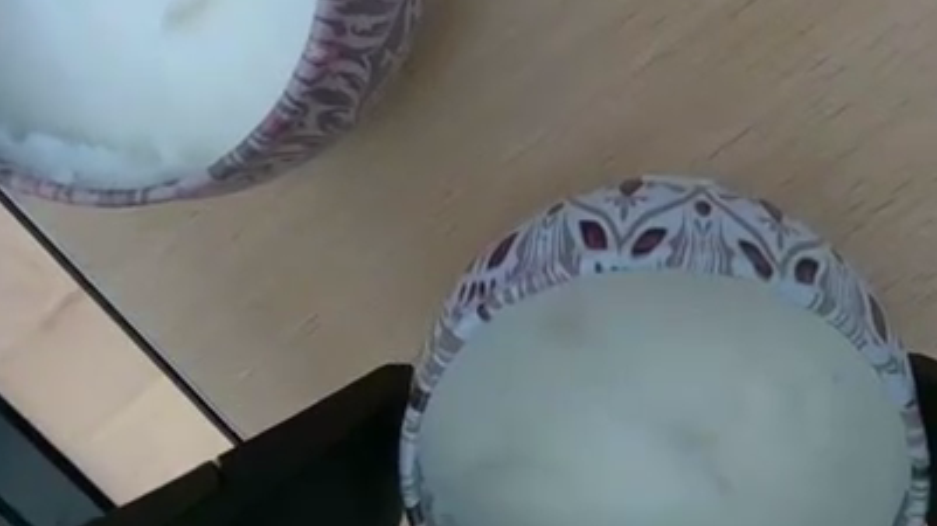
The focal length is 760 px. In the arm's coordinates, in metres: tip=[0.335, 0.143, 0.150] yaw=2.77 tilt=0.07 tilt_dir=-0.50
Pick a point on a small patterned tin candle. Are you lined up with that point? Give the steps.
Small patterned tin candle: pixel (660, 447)
Going straight down, the gripper lands at: (646, 385)
Error right in the image ≈ 0.001 m
Error up in the image ≈ 0.004 m
Image right, in the arm's axes = (cos(yaw), sin(yaw)) = (cos(2.77), sin(2.77)) = (-0.932, 0.363)
Image up, in the arm's axes = (-sin(yaw), cos(yaw)) = (-0.363, -0.932)
Move = error right * image right + error up * image up = 0.001 * (-0.932, 0.363) + 0.004 * (-0.363, -0.932) = (-0.002, -0.003) m
Target = tip + move = (0.335, 0.143) + (-0.002, -0.003) = (0.333, 0.140) m
Distance to move = sqrt((-0.002)^2 + (-0.003)^2) = 0.004 m
Lined up (within 0.02 m)? 0.004 < 0.02, so yes
